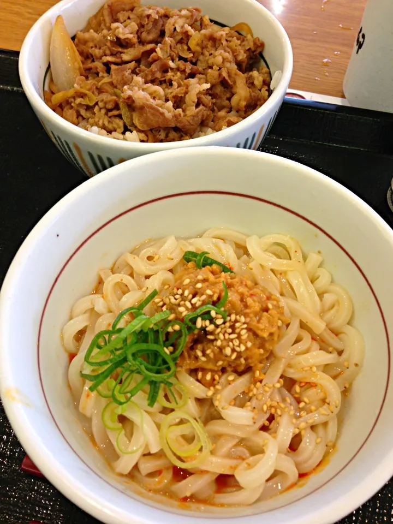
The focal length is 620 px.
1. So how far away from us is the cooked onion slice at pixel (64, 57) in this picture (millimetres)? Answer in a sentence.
The depth of the cooked onion slice at pixel (64, 57) is 355 mm.
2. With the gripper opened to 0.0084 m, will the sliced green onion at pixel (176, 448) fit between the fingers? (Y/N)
N.
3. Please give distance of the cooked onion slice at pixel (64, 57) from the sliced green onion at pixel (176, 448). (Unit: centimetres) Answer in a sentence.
The vector from the cooked onion slice at pixel (64, 57) to the sliced green onion at pixel (176, 448) has a length of 23 cm.
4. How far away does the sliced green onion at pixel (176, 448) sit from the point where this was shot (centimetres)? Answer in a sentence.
Looking through the camera, the sliced green onion at pixel (176, 448) is about 26 cm away.
